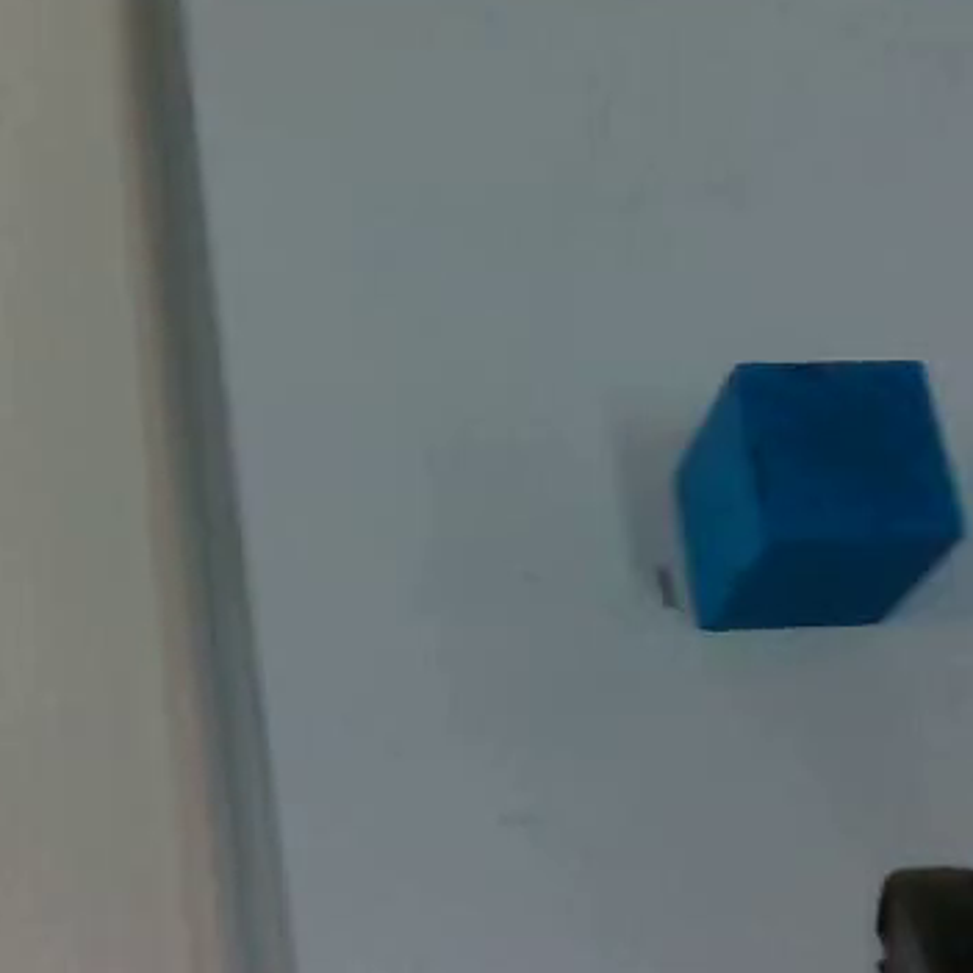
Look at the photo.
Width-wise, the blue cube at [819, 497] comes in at 7.3 centimeters.
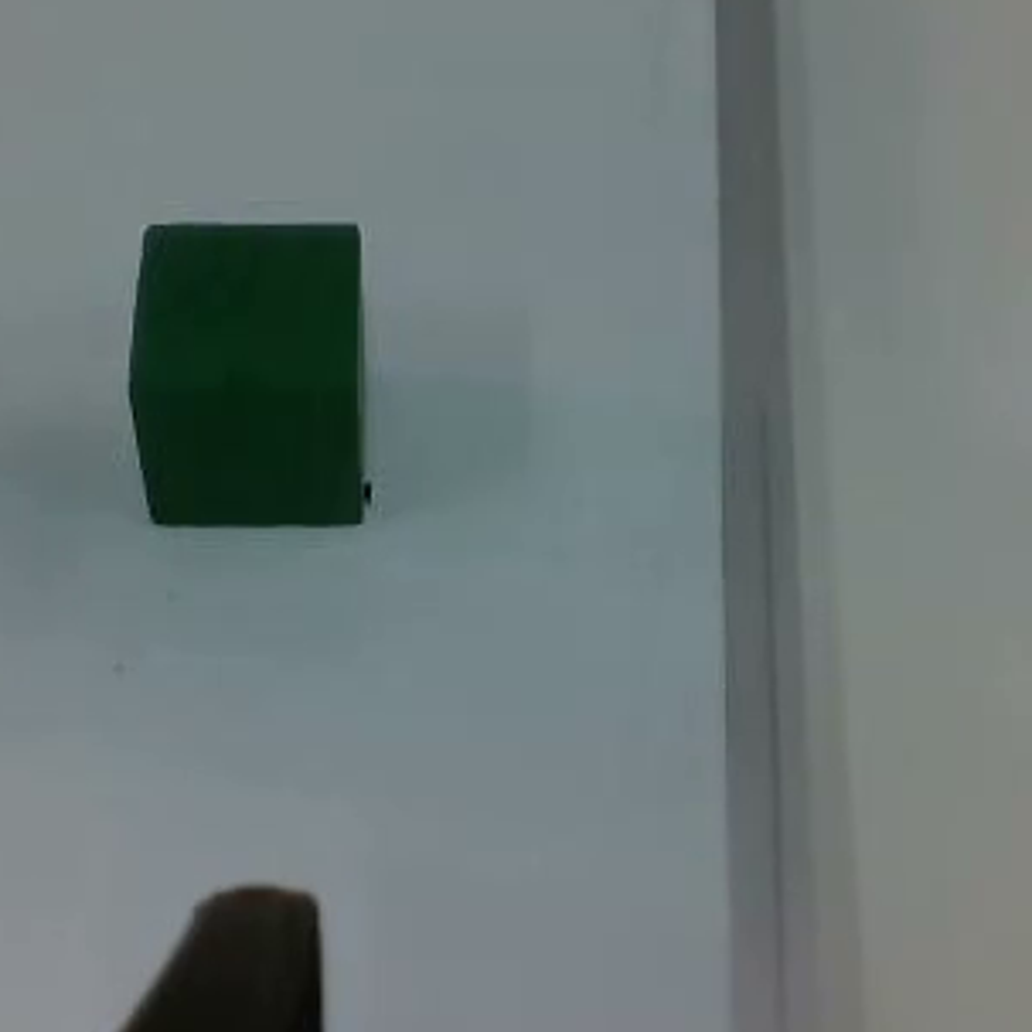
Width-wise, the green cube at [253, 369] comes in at 4.8 centimeters.
